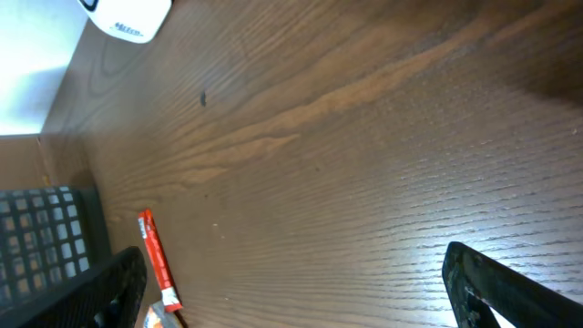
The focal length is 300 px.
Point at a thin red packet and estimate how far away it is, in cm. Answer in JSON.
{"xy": [170, 301], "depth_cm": 43.7}
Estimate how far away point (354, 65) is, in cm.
20.6
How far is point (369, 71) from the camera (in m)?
0.200
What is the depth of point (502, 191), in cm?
16.1
